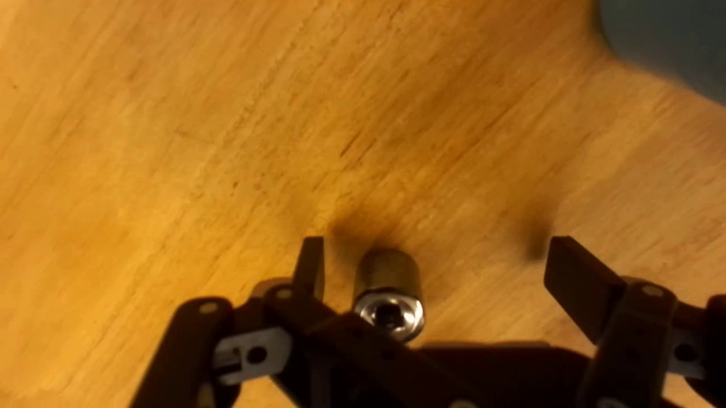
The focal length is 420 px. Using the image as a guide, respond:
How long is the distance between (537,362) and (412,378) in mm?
33

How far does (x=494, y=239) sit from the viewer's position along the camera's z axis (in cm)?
15.9

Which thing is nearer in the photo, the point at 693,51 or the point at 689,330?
the point at 693,51

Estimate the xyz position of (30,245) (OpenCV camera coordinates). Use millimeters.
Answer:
(-139, 16, 174)

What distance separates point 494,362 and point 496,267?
3.04 inches

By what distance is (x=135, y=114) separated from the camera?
150 mm

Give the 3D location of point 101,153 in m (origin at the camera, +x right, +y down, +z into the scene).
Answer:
(-0.099, -0.020, 0.156)

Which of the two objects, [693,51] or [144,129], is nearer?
[693,51]

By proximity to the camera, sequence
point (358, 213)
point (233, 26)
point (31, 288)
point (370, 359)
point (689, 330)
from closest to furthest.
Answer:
point (370, 359), point (689, 330), point (233, 26), point (358, 213), point (31, 288)

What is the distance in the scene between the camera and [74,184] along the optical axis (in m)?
0.162

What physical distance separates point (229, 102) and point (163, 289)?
3.47 inches

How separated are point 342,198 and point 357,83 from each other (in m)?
0.042

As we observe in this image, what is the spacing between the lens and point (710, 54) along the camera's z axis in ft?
0.275

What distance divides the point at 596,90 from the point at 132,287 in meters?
0.195

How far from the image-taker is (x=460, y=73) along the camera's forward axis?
137 mm

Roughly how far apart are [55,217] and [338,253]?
4.53 inches

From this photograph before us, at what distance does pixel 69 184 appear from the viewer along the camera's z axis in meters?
0.162

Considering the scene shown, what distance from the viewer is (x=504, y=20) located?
0.130 meters

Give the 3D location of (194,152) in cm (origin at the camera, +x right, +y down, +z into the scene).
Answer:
(-6.3, -2.0, 15.4)

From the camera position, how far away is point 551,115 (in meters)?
0.141

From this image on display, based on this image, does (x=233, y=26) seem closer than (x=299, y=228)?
Yes

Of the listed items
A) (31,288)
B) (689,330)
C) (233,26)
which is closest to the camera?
(689,330)

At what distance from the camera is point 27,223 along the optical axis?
0.557 ft
